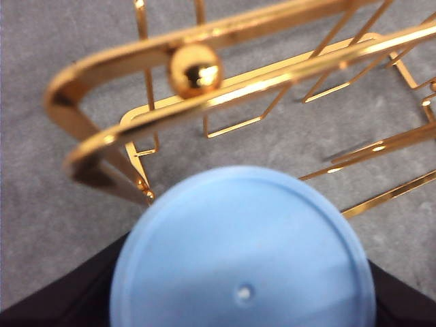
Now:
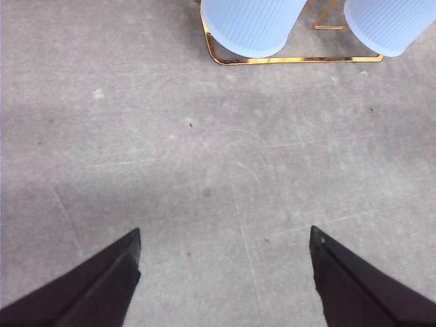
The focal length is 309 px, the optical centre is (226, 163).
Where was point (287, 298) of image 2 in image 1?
out of view
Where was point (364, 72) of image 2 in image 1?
[425, 203]
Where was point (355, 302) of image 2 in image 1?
on the gripper
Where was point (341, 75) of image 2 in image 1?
[389, 226]
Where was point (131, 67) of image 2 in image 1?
out of view
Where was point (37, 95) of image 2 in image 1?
out of view
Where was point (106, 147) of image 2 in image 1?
out of view
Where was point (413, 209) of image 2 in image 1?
out of view
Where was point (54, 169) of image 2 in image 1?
out of view
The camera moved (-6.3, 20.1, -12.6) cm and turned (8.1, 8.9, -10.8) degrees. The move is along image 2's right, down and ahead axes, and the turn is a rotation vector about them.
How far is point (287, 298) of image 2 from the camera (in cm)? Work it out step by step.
Match in image 1: out of view, so can't triangulate
Depth by eye ≈ 26.2 cm
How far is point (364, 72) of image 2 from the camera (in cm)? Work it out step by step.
Match in image 1: (425, 203)
Lens distortion: small
With the camera's turn undone = (425, 203) rotated by (-8.1, -8.9, 10.8) degrees = (354, 274)
Shift in y = 274 - 72 = 202 px
Pixels from centre = 274 - 163 = 111 px
Depth = (focal length · move down - pixels from centre · move ahead) / shift = (309 · 20.1 - 111 · (-12.6)) / 202 = (6210.9 - (-1398.6)) / 202 = 7609.5 / 202 = 37.7 cm
